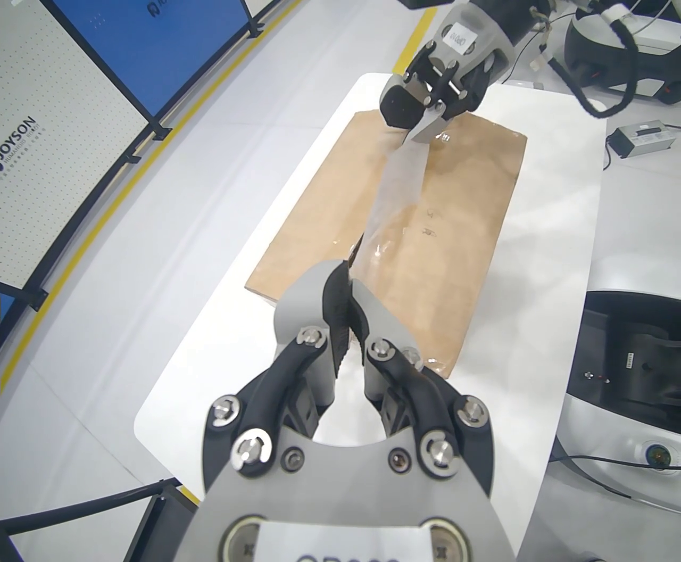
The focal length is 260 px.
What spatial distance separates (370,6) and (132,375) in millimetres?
3216

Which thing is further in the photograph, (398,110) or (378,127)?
(378,127)

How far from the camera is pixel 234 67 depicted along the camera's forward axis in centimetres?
206.7

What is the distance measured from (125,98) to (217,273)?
1.521 metres

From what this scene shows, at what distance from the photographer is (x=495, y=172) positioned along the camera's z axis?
0.279 metres

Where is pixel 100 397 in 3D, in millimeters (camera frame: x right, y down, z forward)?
(-1163, 550, 1115)

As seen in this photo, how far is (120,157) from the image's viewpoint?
5.606ft

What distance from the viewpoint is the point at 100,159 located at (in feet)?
5.279

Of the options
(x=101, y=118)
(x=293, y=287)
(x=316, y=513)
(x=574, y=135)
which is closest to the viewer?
(x=316, y=513)

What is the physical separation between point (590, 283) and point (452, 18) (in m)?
0.714

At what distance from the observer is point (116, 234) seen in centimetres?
156.8

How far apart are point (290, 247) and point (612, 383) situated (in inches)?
33.46

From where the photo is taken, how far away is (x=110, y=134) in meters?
1.607

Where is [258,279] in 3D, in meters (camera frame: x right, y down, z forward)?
(-0.099, -0.002, 0.284)

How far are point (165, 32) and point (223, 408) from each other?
272.6 cm

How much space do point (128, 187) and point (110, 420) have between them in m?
1.541

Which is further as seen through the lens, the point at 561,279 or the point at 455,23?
the point at 561,279

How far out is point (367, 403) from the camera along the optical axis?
0.369 metres

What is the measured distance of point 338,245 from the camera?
0.263 meters

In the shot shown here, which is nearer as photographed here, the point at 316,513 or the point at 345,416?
the point at 316,513

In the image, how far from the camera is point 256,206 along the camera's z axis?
4.630ft

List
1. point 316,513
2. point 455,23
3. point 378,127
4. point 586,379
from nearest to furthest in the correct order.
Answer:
point 316,513
point 455,23
point 378,127
point 586,379

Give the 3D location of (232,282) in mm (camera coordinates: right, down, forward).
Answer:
(-228, 3, 498)
